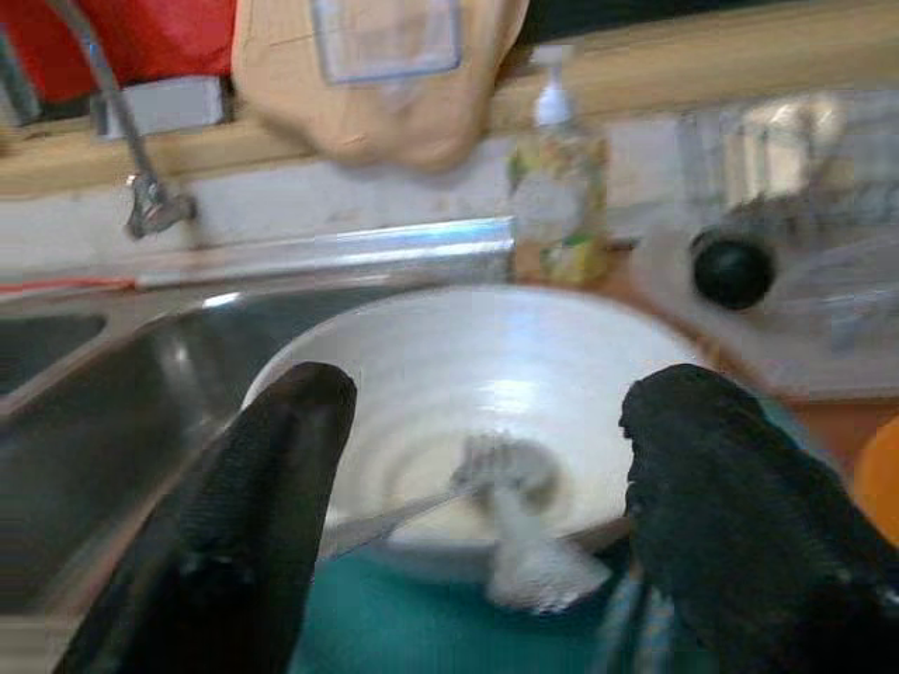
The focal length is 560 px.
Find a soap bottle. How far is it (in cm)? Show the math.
Position in the image: (556, 164)
Edge pixels: (556, 45), (559, 284)
Size in pixels = √((559 - 556)² + (284 - 45)²) = 239 px
Physical size ≈ 18.2 cm
Distance from the camera = focal length · physical size / size in pixels = 560 · 18.2 / 239 = 42.6 cm
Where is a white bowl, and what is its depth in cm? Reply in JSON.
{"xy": [451, 364], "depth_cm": 27.0}
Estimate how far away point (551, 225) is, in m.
0.454
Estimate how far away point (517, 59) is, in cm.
56.0
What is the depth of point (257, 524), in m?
0.061
